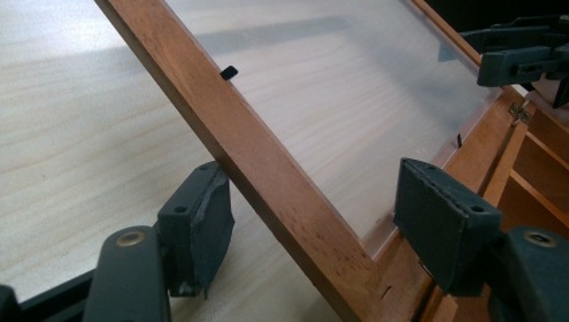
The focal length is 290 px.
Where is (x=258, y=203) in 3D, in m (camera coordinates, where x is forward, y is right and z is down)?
(0.083, -0.007, 0.012)

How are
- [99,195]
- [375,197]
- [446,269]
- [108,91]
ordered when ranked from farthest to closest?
[375,197], [108,91], [99,195], [446,269]

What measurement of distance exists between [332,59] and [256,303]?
0.676 ft

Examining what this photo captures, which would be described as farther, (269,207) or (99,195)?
(99,195)

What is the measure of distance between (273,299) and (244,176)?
67 millimetres

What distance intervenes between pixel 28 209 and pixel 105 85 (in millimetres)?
72

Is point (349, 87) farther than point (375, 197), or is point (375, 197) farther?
point (349, 87)

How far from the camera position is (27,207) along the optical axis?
0.106 m

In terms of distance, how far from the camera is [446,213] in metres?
0.072

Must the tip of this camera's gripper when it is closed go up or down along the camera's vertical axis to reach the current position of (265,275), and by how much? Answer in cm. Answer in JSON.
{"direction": "down", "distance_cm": 4.2}

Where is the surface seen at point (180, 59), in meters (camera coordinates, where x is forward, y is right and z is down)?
(0.092, -0.033, -0.032)

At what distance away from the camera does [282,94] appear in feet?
0.656

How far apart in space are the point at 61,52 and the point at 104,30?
0.102 ft

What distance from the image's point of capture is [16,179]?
110 mm

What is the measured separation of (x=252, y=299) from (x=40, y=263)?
7.6 cm

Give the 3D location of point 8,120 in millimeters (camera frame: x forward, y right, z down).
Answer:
(121, -116, -17)

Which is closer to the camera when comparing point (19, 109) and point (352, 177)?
point (19, 109)

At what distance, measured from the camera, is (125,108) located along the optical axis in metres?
0.146

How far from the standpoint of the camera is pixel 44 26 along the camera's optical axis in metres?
0.156

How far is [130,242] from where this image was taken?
0.211ft

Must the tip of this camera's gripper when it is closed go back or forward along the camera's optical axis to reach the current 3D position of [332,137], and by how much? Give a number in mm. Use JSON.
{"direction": "forward", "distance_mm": 81}

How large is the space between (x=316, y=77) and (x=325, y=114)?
40 mm

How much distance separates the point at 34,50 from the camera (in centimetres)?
14.5

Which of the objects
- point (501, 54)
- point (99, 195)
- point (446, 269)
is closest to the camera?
point (446, 269)

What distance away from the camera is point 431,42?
37.9 centimetres

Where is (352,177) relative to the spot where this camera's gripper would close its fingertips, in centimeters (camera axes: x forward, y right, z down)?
(6.6, 3.2, 0.3)

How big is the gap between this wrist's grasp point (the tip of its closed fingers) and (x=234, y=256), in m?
0.048
